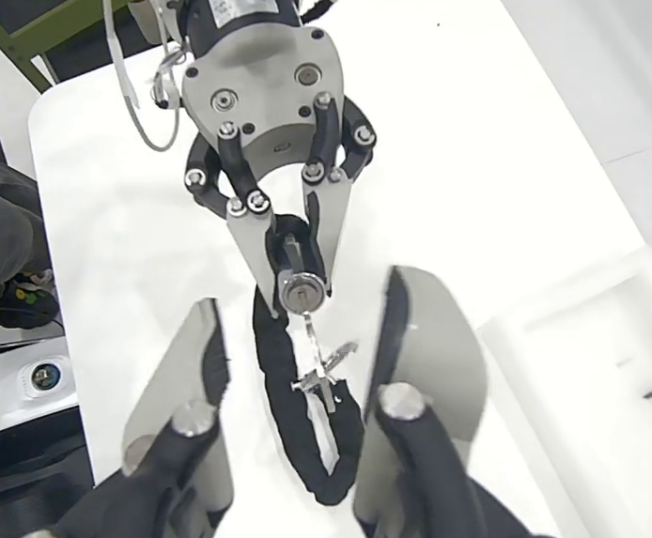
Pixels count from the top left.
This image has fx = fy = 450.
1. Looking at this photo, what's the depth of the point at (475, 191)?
around 493 millimetres
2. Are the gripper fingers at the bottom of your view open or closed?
They are open, with a gap between them.
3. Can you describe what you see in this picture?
Another robot gripper holds a dark lock-like piece with a round metal face and keys hanging from it, attached to a black fabric-covered loop, while my own gripper's fingers reach in from the bottom of the view.
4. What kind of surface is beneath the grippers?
It is a smooth white tabletop.
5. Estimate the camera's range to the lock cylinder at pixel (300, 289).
around 184 millimetres
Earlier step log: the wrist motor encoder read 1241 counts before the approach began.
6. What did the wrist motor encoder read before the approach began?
It read 1241 counts.
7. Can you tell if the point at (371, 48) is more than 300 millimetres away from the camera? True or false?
true
